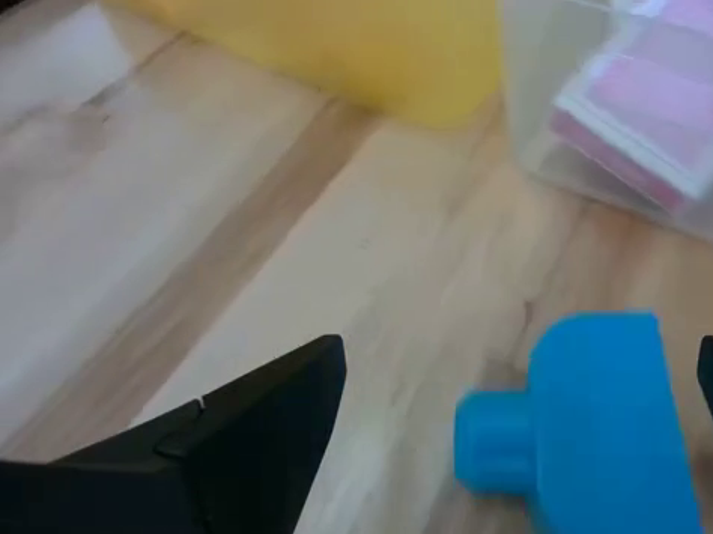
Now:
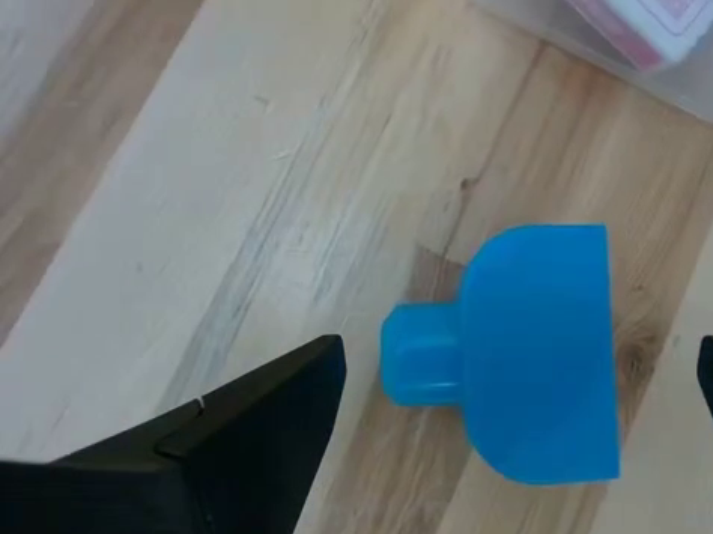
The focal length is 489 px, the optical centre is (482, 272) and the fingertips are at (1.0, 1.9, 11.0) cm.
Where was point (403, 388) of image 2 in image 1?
[476, 469]
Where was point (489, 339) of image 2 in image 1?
[557, 405]
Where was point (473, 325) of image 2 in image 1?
[540, 398]
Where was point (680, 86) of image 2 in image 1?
[708, 222]
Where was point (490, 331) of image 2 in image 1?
[557, 398]
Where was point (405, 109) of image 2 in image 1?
[475, 250]
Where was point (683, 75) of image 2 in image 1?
[709, 213]
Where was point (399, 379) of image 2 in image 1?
[472, 460]
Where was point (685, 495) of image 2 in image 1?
out of view
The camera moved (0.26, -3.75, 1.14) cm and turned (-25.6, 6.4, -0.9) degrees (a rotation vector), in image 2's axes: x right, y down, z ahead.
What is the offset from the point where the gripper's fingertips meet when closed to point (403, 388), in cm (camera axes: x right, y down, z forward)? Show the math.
In image 1: (476, 469)
Lens distortion: small
Without the rotation = (476, 469) rotated by (25.6, -6.4, 0.9) degrees = (421, 241)
Disparity in y = 241 - 388 = -147 px
Pixels from centre = 241 - 272 = -31 px
Depth = (focal length * move down - pixels from centre * move ahead) / disparity = (489 * (-3.75) - (-31) * 1.14) / (-147) = (-1833.75 - (-35.34)) / (-147) = -1798.41 / (-147) = 12.2 cm
Right of the camera = (x - centre x) * depth / focal length = (403 - 482) * 12.2 / 489 = -2.0 cm
Down from the camera = (y - centre y) * depth / focal length = (388 - 272) * 12.2 / 489 = 2.9 cm
From the fingertips = (right, down, depth) - fingertips = (-2.0, 2.9, 12.2) - (1.0, 1.9, 11.0) = (-3.0, 1.0, 1.2) cm
Is that point where the fingertips would close? maybe
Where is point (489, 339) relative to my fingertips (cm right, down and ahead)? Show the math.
In image 1: (557, 405)
Lens distortion: small
Without the rotation = (557, 405) rotated by (25.6, -6.4, 0.9) degrees = (500, 183)
Disparity in y = 183 - 339 = -156 px
Pixels from centre = 183 - 272 = -89 px
Depth = (focal length * move down - pixels from centre * move ahead) / disparity = (489 * (-3.75) - (-89) * 1.14) / (-156) = (-1833.75 - (-101.46)) / (-156) = -1732.29 / (-156) = 11.1 cm
Right of the camera = (x - centre x) * depth / focal length = (489 - 482) * 11.1 / 489 = 0.2 cm
Down from the camera = (y - centre y) * depth / focal length = (339 - 272) * 11.1 / 489 = 1.5 cm
From the fingertips = (right, down, depth) - fingertips = (0.2, 1.5, 11.1) - (1.0, 1.9, 11.0) = (-0.8, -0.4, 0.1) cm
Is that point where the fingertips would close? yes
